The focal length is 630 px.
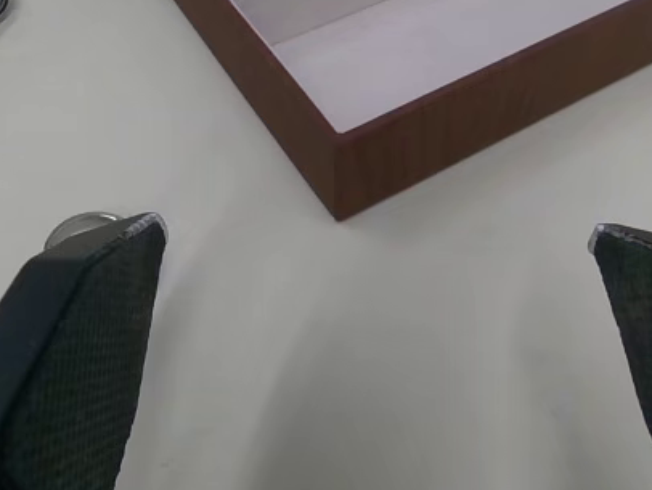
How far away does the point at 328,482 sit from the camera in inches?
4.63

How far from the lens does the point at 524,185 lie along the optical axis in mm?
153

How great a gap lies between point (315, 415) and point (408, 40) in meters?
0.112

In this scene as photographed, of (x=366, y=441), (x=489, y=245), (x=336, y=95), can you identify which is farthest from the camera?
(x=336, y=95)

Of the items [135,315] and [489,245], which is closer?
[135,315]

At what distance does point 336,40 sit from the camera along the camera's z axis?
18.2 cm

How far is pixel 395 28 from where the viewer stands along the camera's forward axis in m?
0.184

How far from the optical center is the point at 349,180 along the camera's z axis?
5.37 inches

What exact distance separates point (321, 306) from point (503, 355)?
3.9 cm

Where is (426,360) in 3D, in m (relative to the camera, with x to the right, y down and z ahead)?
(0.020, 0.023, 0.130)

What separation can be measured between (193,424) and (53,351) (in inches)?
2.48

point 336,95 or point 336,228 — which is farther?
point 336,95

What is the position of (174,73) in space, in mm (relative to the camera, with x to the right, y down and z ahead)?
(-44, -50, 179)

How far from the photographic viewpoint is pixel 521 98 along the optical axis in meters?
0.149

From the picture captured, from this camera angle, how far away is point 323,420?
124 millimetres

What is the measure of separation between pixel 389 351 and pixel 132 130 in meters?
0.090

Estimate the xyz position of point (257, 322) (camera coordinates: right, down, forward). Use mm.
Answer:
(-14, 16, 135)

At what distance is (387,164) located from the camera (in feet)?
0.457

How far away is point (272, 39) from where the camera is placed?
178mm

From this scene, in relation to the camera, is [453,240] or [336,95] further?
[336,95]

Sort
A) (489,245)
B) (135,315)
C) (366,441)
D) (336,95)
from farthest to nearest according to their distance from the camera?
(336,95)
(489,245)
(366,441)
(135,315)

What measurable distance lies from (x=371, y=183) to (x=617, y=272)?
6.1 cm

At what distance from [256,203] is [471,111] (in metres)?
0.055
